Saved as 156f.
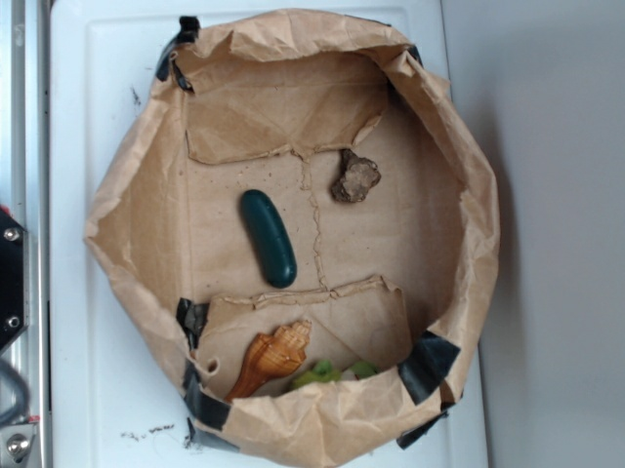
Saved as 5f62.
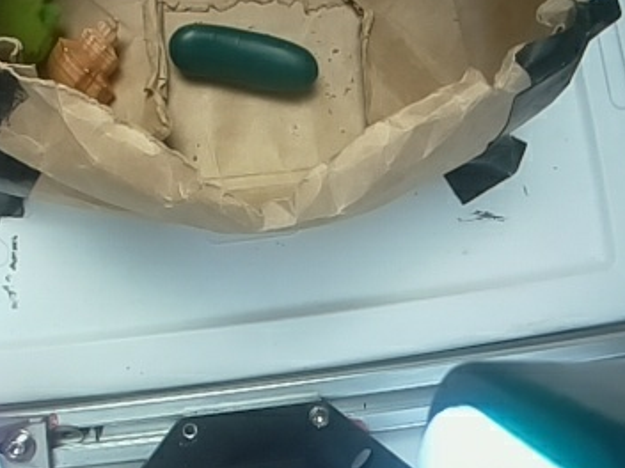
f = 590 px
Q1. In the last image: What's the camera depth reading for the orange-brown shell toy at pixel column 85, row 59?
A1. 260 mm

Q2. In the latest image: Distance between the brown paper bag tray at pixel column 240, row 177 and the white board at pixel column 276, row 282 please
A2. 56 mm

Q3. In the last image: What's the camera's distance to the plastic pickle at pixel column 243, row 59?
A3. 281 mm

